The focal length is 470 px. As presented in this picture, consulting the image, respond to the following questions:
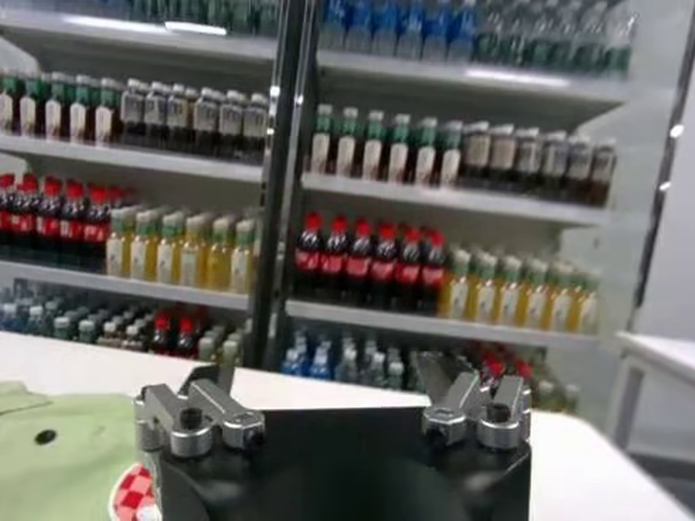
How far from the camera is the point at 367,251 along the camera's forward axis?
1.32m

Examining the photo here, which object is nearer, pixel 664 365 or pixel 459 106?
pixel 664 365

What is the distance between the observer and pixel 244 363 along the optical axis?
1.23 metres

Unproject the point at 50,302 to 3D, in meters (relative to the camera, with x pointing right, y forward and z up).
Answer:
(-0.916, 1.369, -0.129)

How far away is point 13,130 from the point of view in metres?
1.28

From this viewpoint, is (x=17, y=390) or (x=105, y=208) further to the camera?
(x=105, y=208)

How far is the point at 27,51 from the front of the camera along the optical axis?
58.22 inches

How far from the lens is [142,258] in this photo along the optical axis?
128.0 centimetres

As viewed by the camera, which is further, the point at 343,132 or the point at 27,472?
the point at 343,132

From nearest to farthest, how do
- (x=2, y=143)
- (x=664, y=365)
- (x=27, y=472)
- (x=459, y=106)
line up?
(x=27, y=472), (x=664, y=365), (x=2, y=143), (x=459, y=106)

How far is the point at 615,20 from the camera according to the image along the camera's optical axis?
134.6 cm

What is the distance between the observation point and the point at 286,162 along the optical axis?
119.2 centimetres

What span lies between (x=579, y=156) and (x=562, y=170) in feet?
0.19

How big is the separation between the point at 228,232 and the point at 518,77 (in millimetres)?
918

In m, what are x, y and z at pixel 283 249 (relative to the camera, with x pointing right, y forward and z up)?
(-0.166, 1.202, 0.027)

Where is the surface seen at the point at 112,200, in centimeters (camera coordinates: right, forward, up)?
(-69.5, 133.5, 17.8)

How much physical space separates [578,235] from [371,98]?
79.8 centimetres

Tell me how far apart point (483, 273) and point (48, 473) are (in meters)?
1.16

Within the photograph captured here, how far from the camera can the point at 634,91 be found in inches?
52.81

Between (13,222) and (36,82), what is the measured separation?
40.4 centimetres

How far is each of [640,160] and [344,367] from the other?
3.172ft

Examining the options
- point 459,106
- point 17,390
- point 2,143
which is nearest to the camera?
point 17,390

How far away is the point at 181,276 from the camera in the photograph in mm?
1290
